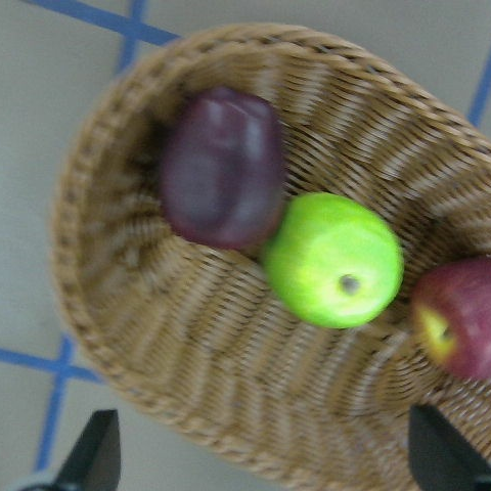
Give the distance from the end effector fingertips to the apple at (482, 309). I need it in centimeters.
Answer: Approx. 19.0 cm
